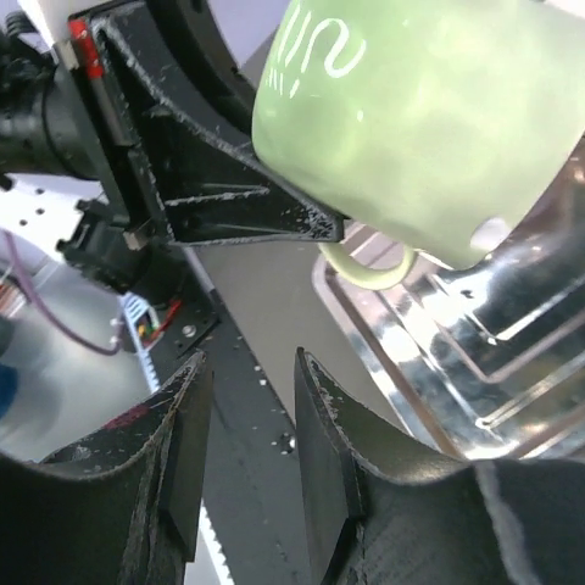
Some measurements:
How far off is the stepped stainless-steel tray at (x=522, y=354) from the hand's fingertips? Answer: Close to 269 mm.
